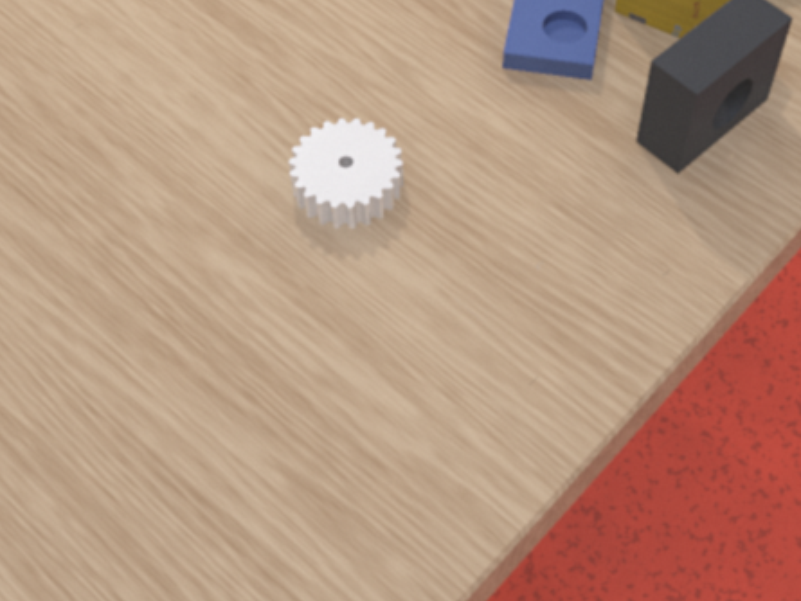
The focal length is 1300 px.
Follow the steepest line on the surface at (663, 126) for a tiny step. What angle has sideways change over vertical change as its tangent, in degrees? 0°
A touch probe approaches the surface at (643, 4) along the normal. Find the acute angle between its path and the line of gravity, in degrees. 90°
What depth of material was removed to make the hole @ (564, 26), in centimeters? 0.6 centimetres
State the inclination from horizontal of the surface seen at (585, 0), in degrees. 0°
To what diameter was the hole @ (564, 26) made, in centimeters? 2.1 centimetres
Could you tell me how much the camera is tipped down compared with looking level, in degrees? 58°
